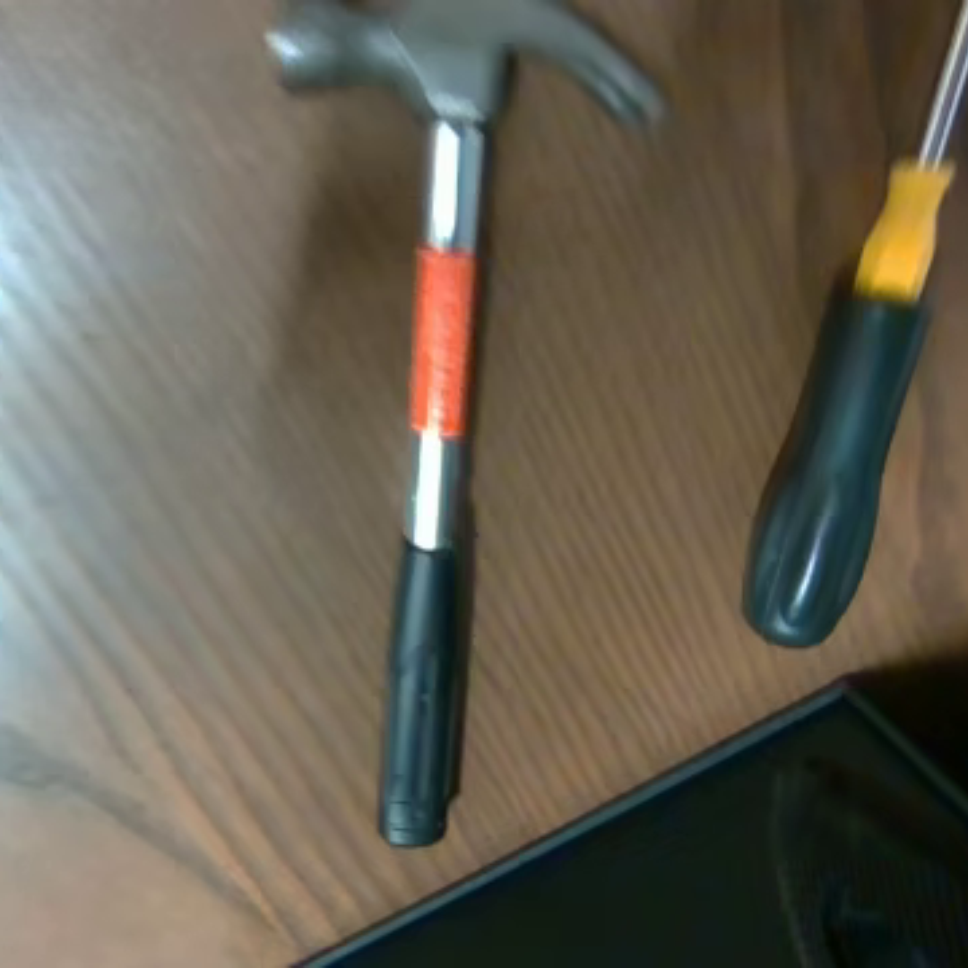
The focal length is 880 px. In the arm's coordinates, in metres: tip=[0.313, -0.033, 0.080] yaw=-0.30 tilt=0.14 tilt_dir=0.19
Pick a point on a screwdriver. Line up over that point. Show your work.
Screwdriver: pixel (816, 522)
Going straight down, the gripper lands at: (295, 480)
Offset right in the image ≈ 0.104 m
Offset up in the image ≈ -0.004 m
Image right, in the arm's axes = (cos(yaw), sin(yaw)) = (cos(-0.30), sin(-0.30)) = (0.955, -0.296)
Image up, in the arm's axes = (-sin(yaw), cos(yaw)) = (0.296, 0.955)
Move = offset right · image right + offset up · image up = 0.104 · (0.955, -0.296) + (-0.004) · (0.296, 0.955) = (0.098, -0.035) m
Target = tip + move = (0.313, -0.033) + (0.098, -0.035) = (0.411, -0.068) m
Distance to move = √(0.098² + (-0.035)²) = 0.104 m
Already lined up (within 0.02 m)? 0.104 ≥ 0.02, so no
